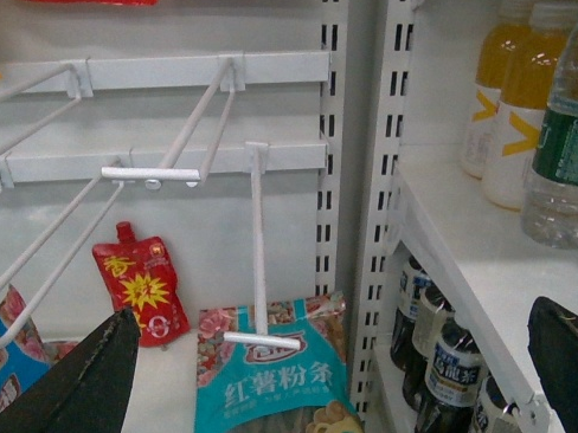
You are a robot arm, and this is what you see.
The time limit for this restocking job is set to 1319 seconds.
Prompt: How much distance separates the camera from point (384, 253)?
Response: 64.2 cm

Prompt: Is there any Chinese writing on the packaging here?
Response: Yes, there are Chinese characters on one of the bags.

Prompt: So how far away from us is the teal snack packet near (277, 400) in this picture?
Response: 50.4 cm

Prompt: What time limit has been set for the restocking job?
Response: The time limit is 1319 seconds.

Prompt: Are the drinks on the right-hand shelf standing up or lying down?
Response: They are standing upright.

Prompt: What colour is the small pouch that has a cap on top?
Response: The pouch is red.

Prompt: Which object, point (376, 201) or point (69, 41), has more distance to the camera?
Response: point (376, 201)

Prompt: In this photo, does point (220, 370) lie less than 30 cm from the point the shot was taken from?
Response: no

